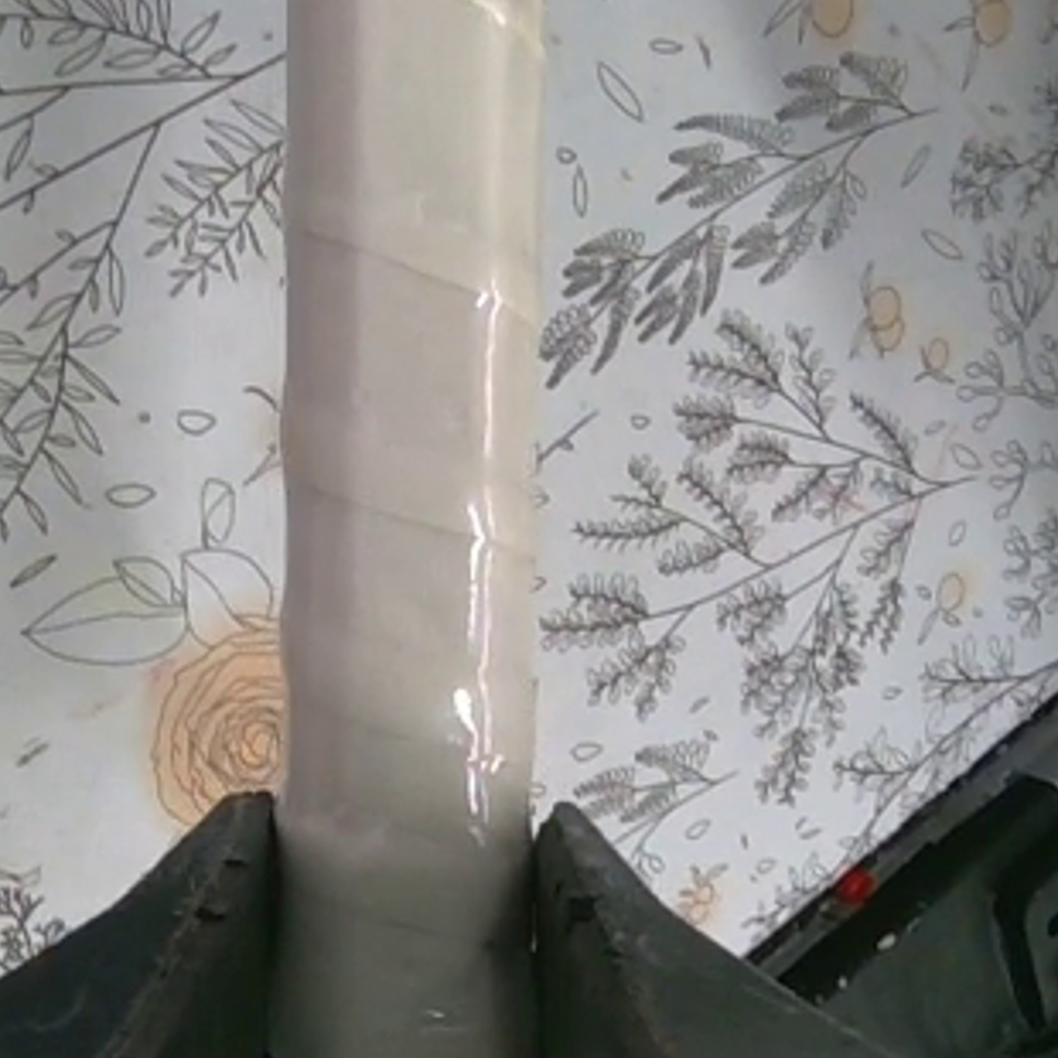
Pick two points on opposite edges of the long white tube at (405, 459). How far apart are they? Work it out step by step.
Real size ≈ 2.3 cm
Opposite edges: (284, 458), (530, 461)
Size in pixels = √((530 − 284)² + (461 − 458)²) = 246 px
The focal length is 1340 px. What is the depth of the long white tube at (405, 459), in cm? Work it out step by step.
Depth = focal length × real size ÷ size in pixels = 1340 × 2.3 ÷ 246 = 12.5 cm
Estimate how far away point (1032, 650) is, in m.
0.33
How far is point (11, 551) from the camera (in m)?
0.20
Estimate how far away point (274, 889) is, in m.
0.11
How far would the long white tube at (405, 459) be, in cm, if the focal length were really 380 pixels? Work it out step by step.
Depth = focal length × real size ÷ size in pixels = 380 × 2.3 ÷ 246 = 3.6 cm
